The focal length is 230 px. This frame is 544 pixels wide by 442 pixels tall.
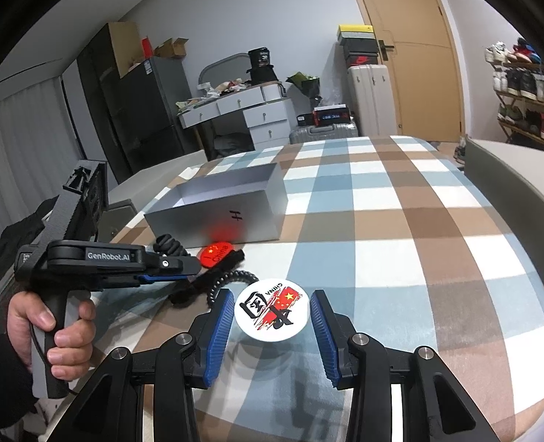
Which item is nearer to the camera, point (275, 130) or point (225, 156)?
point (275, 130)

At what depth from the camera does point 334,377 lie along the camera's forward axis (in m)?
0.061

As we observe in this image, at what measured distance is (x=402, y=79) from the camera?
1528 millimetres

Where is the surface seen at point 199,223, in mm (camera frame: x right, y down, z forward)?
(-88, 3, 267)

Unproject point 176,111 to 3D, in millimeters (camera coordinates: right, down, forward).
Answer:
(-911, -1076, 1857)

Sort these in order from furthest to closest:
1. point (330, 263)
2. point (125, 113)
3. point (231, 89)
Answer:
1. point (125, 113)
2. point (231, 89)
3. point (330, 263)

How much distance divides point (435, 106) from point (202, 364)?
2483mm

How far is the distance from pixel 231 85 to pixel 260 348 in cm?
202.0

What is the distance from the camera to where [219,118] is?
2.134 meters

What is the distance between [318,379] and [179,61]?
271.5cm

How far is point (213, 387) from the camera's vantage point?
124 mm

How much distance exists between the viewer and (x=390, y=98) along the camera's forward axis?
128.5cm

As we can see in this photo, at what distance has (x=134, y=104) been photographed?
1754 millimetres

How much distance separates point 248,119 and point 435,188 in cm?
167.1

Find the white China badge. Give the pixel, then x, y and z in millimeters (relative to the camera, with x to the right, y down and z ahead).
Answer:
[271,309], at (0, 47, 113)

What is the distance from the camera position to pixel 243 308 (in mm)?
114

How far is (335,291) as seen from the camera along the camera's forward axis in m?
0.176

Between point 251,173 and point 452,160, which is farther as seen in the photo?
point 452,160
